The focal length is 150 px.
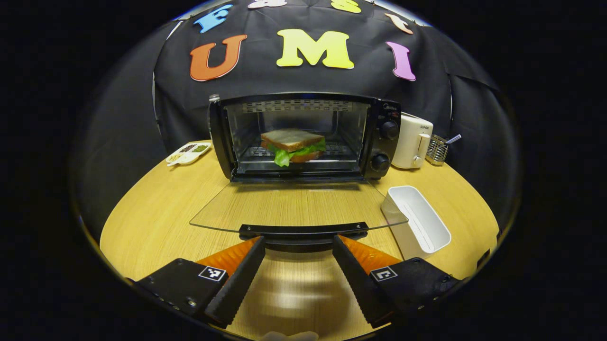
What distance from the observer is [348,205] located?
25.2cm

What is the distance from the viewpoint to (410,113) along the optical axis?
56.7 cm

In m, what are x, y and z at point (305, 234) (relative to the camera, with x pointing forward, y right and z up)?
(0.143, 0.004, -0.070)

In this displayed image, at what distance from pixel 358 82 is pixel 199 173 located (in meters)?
0.702

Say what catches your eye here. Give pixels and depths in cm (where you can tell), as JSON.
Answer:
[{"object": "white rectangular tray", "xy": [417, 222], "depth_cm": 18.8}, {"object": "round wooden table", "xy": [156, 213]}, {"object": "white toaster", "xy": [412, 141], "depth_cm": 28.8}, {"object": "wire basket", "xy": [438, 148]}, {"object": "black electric oven", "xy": [383, 145], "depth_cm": 23.9}, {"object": "small condiment dish", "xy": [187, 152], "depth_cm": 41.4}]

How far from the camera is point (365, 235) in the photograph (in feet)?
0.479

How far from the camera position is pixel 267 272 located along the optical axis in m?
0.150

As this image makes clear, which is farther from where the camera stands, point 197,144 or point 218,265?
point 197,144

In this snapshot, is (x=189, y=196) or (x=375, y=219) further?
(x=189, y=196)

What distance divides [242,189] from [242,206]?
0.052 meters

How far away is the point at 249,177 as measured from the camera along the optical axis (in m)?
0.287

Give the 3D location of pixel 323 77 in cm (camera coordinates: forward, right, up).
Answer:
(50.0, 9.1, 44.4)

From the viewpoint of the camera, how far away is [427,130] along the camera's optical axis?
0.871 ft

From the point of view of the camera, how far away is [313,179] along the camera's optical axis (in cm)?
28.7

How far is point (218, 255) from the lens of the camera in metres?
0.091

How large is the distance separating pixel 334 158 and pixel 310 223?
0.151 m

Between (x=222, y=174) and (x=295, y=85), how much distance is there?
0.471m

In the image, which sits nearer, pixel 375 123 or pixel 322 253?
pixel 322 253
